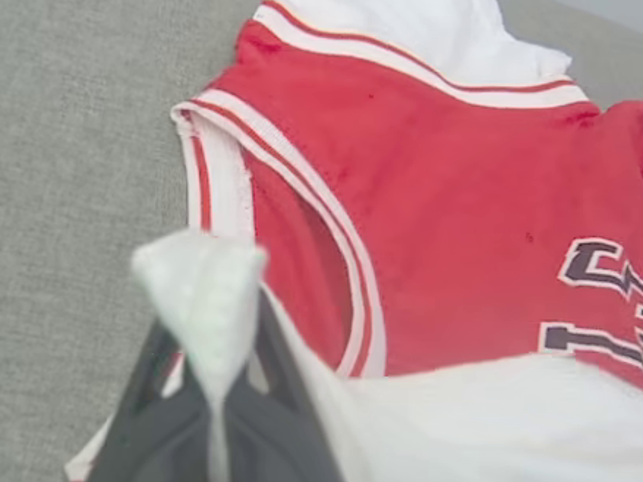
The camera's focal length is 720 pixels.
Query: Camera distance of the spot at (10, 227)? Answer in a sentence.
Result: The spot at (10, 227) lies at roughly 22.5 centimeters from the camera.
Query: Using depth, how far is the spot at (536, 274) from the spot at (10, 227)? Answer in a sentence.
Result: A straight line from the spot at (536, 274) to the spot at (10, 227) would be 19.7 centimeters long.
Query: The spot at (510, 65) is how far from the camera? Answer in a sentence.
Result: The spot at (510, 65) is at a depth of 36.9 centimeters.
Query: Which one is closer to the lens, the spot at (87, 312) or the spot at (624, 219), in this image? Answer in a sentence.
Result: Of the spot at (624, 219) and the spot at (87, 312), the one nearer the lens is the spot at (87, 312).
Query: I'd like to know how much farther the spot at (447, 182) is than the spot at (18, 353) from where the camera is. Answer in a sentence.
Result: From the viewpoint, the spot at (447, 182) is farther than the spot at (18, 353) by approximately 10.7 centimeters.
Query: Please report the distance between the lens and the spot at (536, 274). Answer in a sentence.
Result: Looking through the camera, the spot at (536, 274) is about 29.2 centimeters away.
Query: I want to know how far the spot at (447, 182) is from the spot at (510, 65). Answer in a sentence.
Result: The distance of the spot at (447, 182) from the spot at (510, 65) is about 9.7 centimeters.
